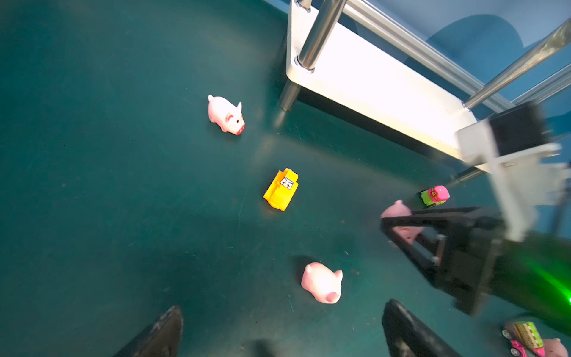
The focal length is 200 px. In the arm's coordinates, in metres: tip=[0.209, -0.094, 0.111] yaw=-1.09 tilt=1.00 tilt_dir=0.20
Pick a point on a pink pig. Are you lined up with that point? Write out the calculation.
Pink pig: at (224, 114)
Going straight down, the gripper lands at: (232, 313)
Offset right in the image ≈ -0.034 m
Offset up in the image ≈ 0.189 m
Image right, in the arm's axes = (cos(yaw), sin(yaw)) = (cos(-1.09), sin(-1.09)) = (0.462, -0.887)
Image up, in the arm's axes = (-sin(yaw), cos(yaw)) = (0.887, 0.462)
Move = offset right × image right + offset up × image up = -0.034 × (0.462, -0.887) + 0.189 × (0.887, 0.462) = (0.152, 0.117) m
Target = tip + move = (0.209, -0.094) + (0.152, 0.117) = (0.361, 0.023) m
Length of the move = √(0.152² + 0.117²) = 0.192 m
Lined up (within 0.02 m)? 0.192 ≥ 0.02, so no
